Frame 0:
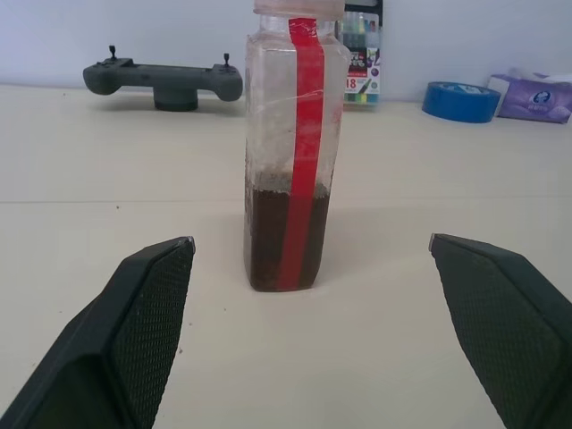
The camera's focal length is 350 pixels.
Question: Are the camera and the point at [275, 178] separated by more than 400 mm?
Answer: nope

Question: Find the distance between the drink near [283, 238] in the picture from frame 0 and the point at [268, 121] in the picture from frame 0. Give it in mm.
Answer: approx. 64 mm

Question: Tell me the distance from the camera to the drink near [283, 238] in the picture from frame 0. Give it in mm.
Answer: approx. 199 mm

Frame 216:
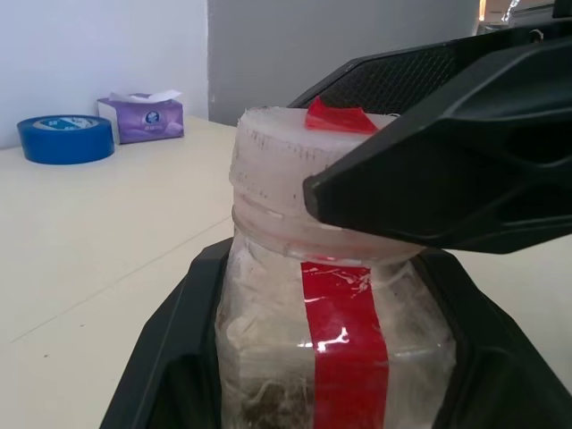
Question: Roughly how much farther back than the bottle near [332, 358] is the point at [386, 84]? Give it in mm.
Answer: approx. 34 mm

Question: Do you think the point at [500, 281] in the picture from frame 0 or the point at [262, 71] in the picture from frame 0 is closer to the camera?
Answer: the point at [500, 281] in the picture from frame 0

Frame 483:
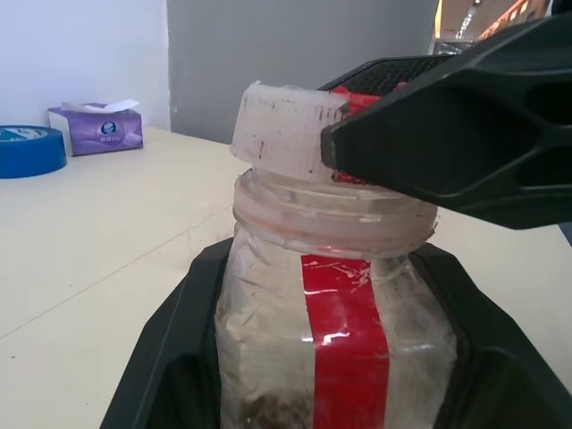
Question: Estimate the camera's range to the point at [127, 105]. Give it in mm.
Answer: approx. 608 mm

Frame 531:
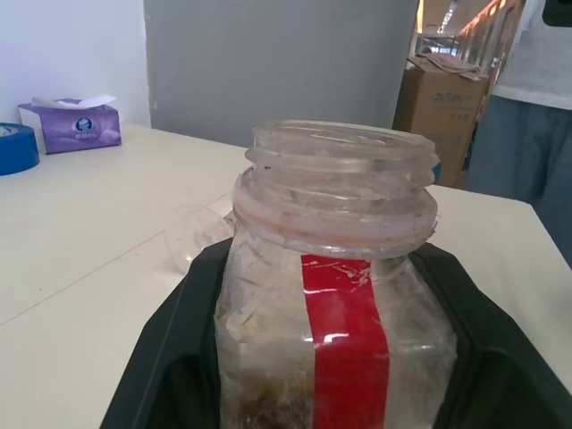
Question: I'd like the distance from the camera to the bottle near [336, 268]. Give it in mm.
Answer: approx. 66 mm

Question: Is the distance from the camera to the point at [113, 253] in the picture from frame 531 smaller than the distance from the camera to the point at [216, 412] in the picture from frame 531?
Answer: nope

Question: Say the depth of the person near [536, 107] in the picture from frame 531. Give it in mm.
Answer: approx. 852 mm

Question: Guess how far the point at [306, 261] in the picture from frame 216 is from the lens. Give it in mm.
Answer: approx. 65 mm

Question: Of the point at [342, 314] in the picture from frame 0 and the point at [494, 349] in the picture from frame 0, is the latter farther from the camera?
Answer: nope

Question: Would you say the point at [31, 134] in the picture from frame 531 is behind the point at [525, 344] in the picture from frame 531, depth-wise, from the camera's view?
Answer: yep

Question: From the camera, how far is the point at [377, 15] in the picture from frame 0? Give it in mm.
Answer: approx. 602 mm

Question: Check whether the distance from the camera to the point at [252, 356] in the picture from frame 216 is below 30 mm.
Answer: nope

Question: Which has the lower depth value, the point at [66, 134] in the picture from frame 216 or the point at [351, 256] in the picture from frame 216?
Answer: the point at [351, 256] in the picture from frame 216

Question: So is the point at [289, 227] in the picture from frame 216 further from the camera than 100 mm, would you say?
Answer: nope

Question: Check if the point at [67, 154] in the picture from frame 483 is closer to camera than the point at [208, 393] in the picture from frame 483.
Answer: nope

